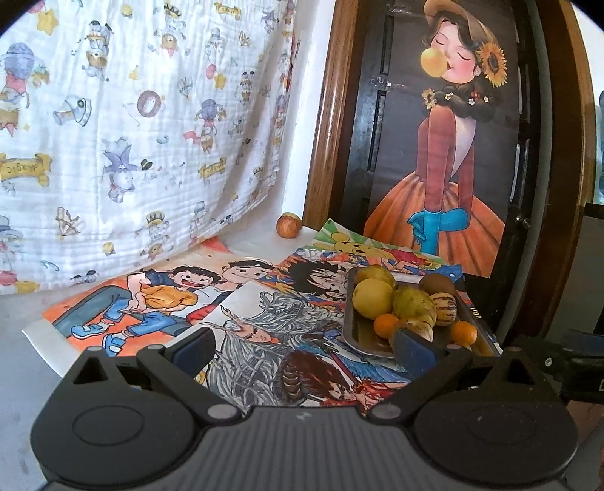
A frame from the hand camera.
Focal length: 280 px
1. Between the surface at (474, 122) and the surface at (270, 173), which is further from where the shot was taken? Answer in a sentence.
I think the surface at (474, 122).
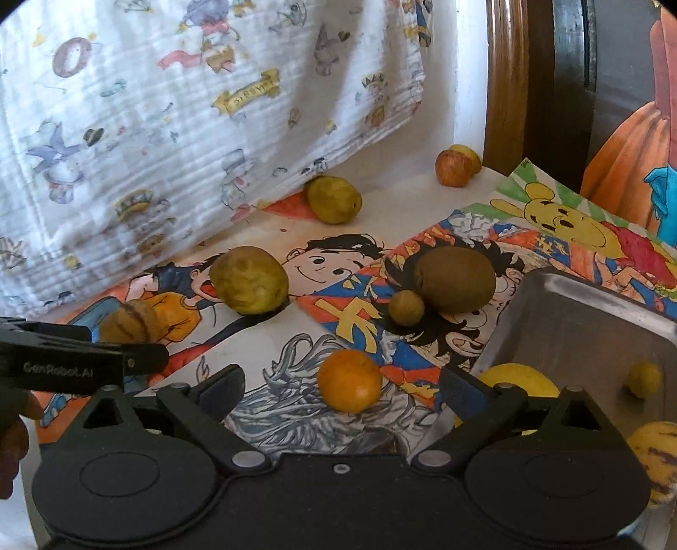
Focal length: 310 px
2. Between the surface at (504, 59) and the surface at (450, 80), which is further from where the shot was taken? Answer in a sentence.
I think the surface at (450, 80).
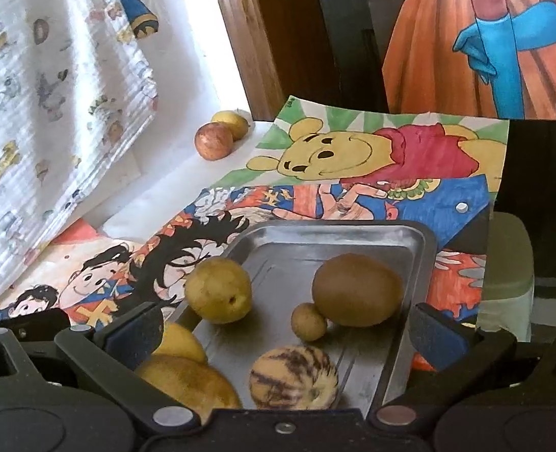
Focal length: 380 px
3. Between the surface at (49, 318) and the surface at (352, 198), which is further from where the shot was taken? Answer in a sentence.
I think the surface at (352, 198).
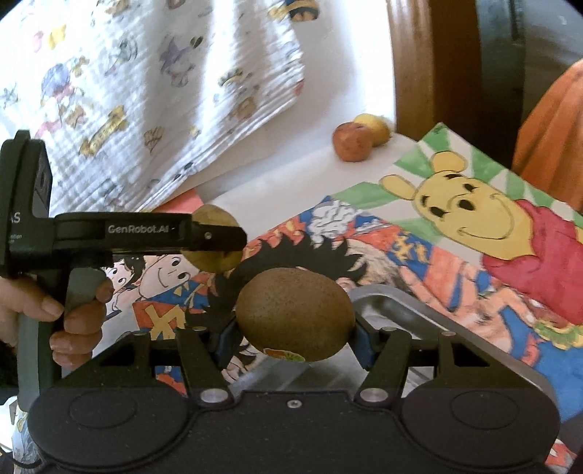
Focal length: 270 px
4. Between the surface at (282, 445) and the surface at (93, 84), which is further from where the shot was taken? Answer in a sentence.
I think the surface at (93, 84).
